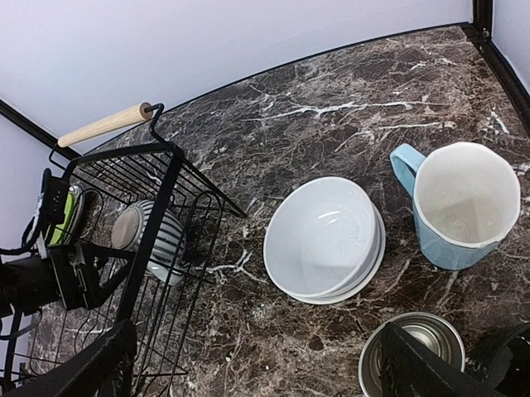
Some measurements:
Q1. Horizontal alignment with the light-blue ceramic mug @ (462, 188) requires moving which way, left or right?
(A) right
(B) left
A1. A

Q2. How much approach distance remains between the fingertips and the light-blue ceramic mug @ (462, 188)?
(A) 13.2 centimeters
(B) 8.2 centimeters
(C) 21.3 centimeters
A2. A

